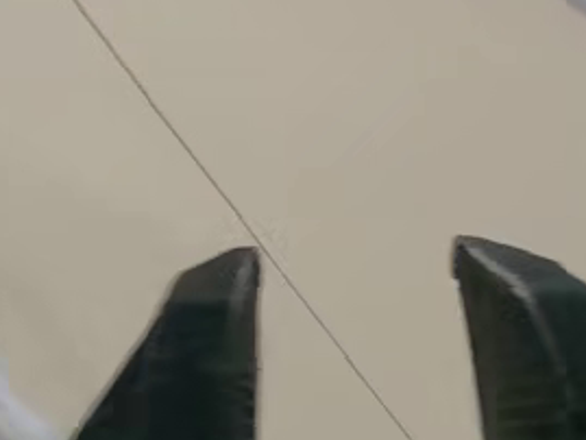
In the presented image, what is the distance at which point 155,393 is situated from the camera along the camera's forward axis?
2.67 inches

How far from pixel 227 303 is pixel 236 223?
339mm

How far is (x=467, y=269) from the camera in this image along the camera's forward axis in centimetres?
9.4

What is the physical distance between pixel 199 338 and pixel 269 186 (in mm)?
372

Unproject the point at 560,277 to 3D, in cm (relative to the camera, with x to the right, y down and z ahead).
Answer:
(2.6, 0.6, 8.3)

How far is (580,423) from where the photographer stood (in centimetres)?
6.5

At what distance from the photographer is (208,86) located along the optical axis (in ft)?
1.656

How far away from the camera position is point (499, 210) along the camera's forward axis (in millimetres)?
465

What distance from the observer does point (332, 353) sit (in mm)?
366

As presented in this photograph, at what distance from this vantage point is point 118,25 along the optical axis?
541mm

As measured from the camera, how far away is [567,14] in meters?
0.686

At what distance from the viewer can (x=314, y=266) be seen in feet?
1.330

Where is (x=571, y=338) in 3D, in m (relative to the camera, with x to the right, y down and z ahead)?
(0.023, 0.010, 0.071)

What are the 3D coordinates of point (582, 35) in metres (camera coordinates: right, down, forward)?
(0.226, -0.144, 0.658)
